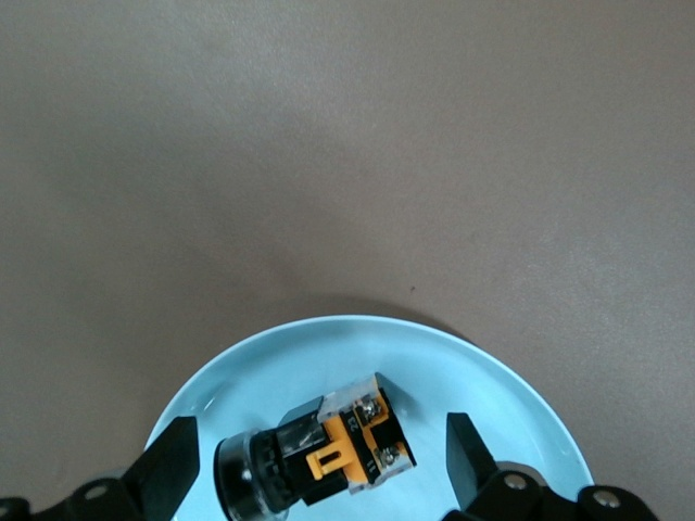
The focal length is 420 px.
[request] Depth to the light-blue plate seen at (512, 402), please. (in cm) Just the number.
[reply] 16.4
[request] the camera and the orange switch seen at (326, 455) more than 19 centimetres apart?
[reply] no
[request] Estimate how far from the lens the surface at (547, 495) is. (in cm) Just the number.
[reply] 10.2
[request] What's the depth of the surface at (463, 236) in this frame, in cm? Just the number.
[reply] 16.7
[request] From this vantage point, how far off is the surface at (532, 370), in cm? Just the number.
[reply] 16.9
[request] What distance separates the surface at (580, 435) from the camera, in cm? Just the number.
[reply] 16.9
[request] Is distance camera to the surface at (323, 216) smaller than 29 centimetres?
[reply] yes
